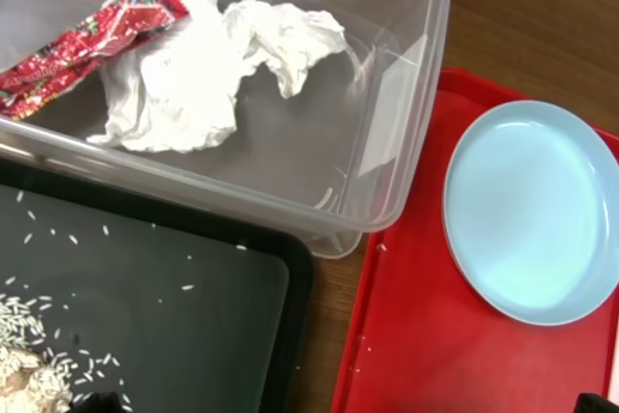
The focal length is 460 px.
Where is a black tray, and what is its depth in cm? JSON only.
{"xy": [205, 346], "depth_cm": 30.3}
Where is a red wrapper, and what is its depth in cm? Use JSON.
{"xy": [17, 90], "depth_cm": 26.4}
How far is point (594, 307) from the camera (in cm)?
37.5
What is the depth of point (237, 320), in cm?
31.1
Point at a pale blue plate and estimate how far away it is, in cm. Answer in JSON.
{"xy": [537, 213], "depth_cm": 39.0}
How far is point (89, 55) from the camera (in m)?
0.28
